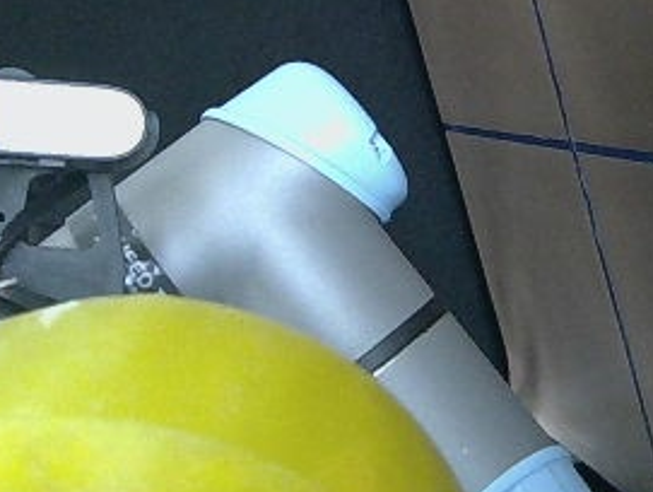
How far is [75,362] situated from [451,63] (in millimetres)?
1200

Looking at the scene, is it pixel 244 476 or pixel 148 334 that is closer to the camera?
pixel 244 476

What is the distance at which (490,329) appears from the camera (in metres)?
1.522

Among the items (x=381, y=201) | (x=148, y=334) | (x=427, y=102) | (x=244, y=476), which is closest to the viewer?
(x=244, y=476)

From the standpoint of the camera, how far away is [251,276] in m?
0.432

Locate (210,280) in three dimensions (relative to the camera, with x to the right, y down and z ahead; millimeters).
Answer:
(-44, 13, 431)

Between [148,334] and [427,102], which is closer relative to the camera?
[148,334]

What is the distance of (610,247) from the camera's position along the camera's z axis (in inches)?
40.74

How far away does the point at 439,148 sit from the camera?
4.854ft

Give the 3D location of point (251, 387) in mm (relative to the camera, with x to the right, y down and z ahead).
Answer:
(-9, 17, 141)

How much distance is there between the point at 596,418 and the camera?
123.6cm

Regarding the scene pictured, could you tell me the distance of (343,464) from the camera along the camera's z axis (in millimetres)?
134

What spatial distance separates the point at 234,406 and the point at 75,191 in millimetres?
213

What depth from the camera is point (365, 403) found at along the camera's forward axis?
0.154 m

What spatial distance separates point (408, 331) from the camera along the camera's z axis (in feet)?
1.473

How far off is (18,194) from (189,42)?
1106 millimetres

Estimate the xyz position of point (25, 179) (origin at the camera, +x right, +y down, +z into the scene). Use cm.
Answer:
(-8.8, -2.0, 33.0)

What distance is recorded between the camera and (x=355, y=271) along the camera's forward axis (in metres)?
0.444

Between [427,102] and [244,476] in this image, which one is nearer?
[244,476]

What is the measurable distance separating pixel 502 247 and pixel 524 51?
33.9 cm

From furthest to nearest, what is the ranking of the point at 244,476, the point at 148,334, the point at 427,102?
the point at 427,102 > the point at 148,334 > the point at 244,476

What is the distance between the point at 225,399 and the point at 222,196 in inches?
11.92
